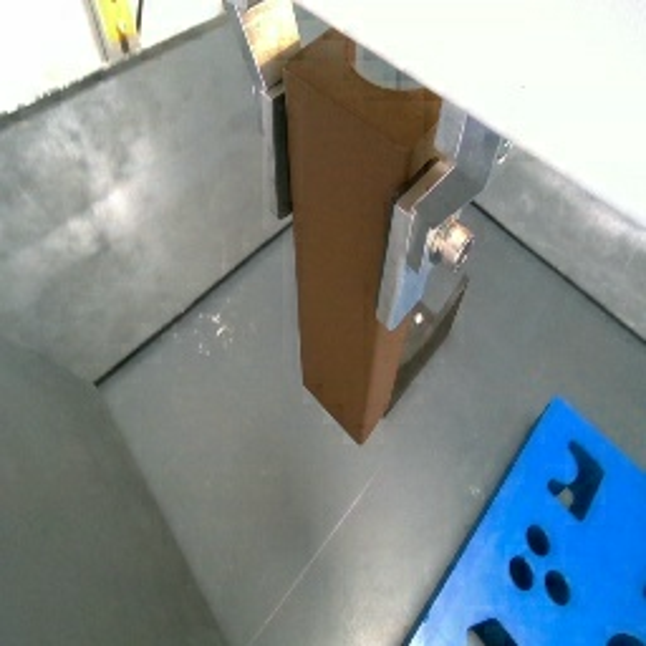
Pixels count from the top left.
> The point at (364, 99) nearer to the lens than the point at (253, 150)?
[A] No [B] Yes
B
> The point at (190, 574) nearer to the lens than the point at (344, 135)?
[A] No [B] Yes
A
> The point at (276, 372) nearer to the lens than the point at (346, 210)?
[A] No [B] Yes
A
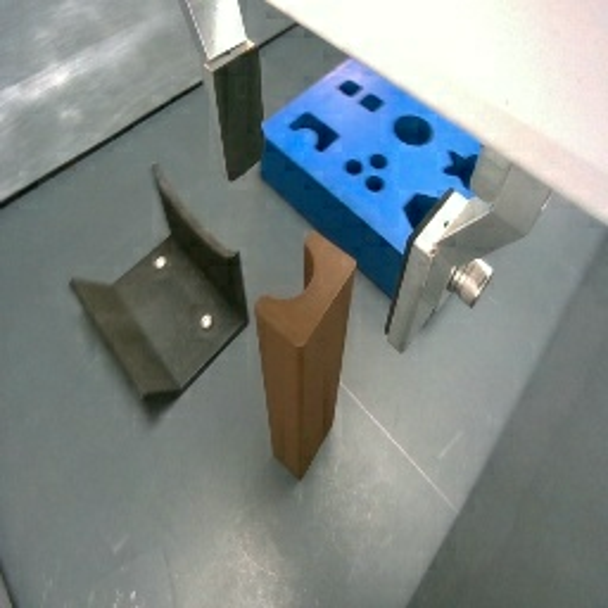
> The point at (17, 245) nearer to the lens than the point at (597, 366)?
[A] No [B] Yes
A
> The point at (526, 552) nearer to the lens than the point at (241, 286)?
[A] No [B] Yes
B
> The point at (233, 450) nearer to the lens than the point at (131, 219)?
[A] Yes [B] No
A
